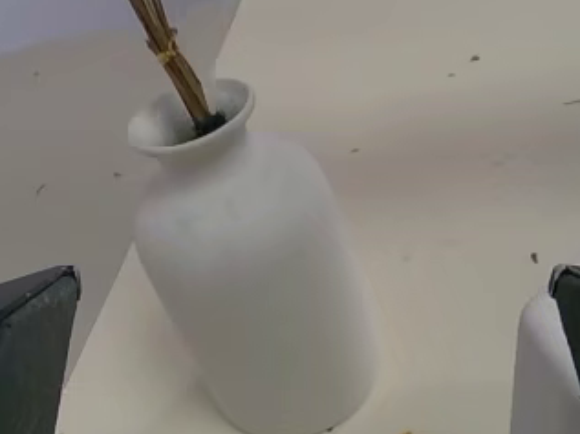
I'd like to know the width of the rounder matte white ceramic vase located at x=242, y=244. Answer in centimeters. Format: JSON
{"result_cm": 7.8}
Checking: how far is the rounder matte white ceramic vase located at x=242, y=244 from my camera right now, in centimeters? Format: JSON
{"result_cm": 26.4}
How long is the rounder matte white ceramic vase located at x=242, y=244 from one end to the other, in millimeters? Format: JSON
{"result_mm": 154}
